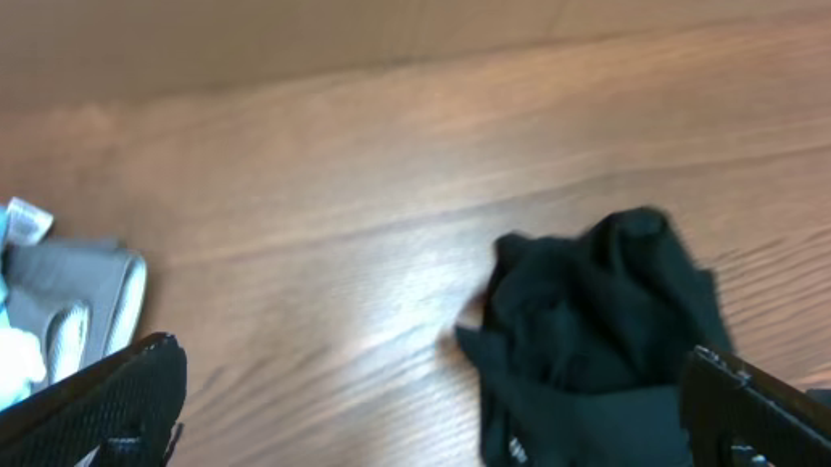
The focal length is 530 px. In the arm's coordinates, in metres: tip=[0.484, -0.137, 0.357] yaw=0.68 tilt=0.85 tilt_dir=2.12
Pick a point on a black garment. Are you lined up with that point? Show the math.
Black garment: at (601, 306)
Where the gripper would land if lowered vertically: (365, 383)
Offset right in the image: about 0.177 m
Offset up in the image: about 0.058 m
Image right, in the arm's axes = (cos(yaw), sin(yaw)) = (cos(0.68), sin(0.68)) = (0.778, 0.629)
Image up, in the arm's axes = (-sin(yaw), cos(yaw)) = (-0.629, 0.778)
Move = offset right * image right + offset up * image up = 0.177 * (0.778, 0.629) + 0.058 * (-0.629, 0.778) = (0.101, 0.156) m
Goal = tip + move = (0.484, -0.137) + (0.101, 0.156) = (0.585, 0.019) m
Length of the move = sqrt(0.101^2 + 0.156^2) = 0.186 m
Lined up (within 0.02 m)? 0.186 >= 0.02, so no
